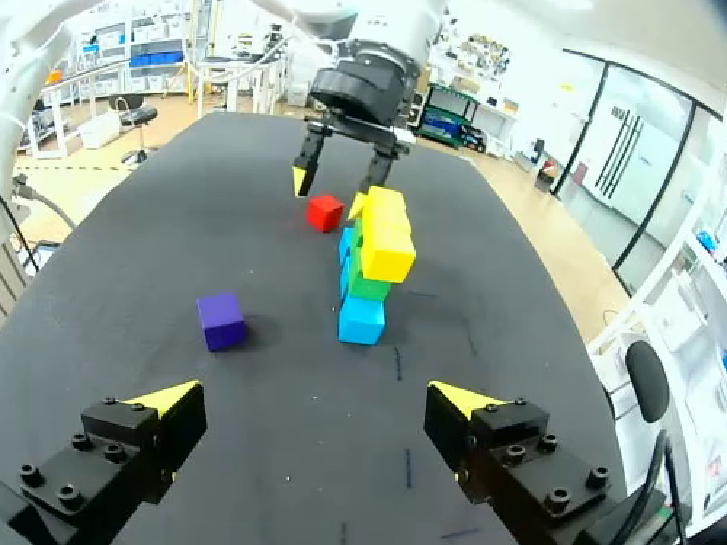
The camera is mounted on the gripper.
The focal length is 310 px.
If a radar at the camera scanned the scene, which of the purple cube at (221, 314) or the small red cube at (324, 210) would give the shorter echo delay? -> the purple cube
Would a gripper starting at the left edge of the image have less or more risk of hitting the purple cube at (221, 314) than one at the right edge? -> more
